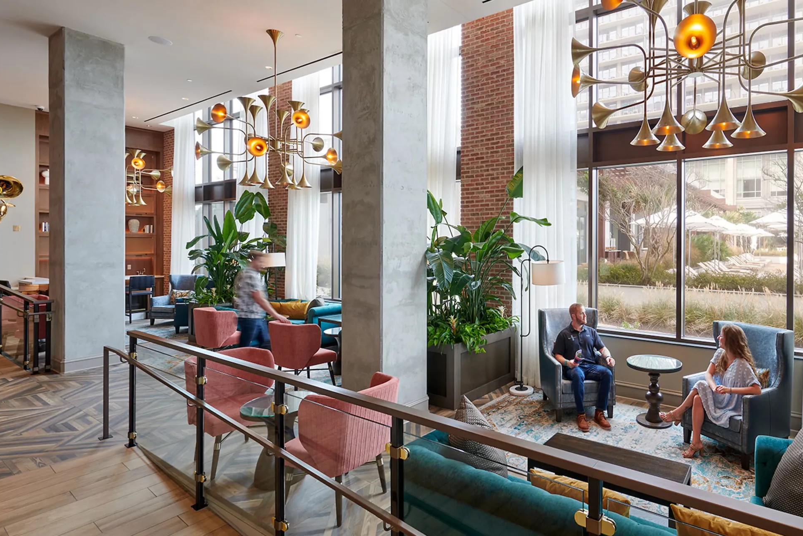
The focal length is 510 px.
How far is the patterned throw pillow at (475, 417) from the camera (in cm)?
176.7
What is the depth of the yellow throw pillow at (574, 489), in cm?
151.0
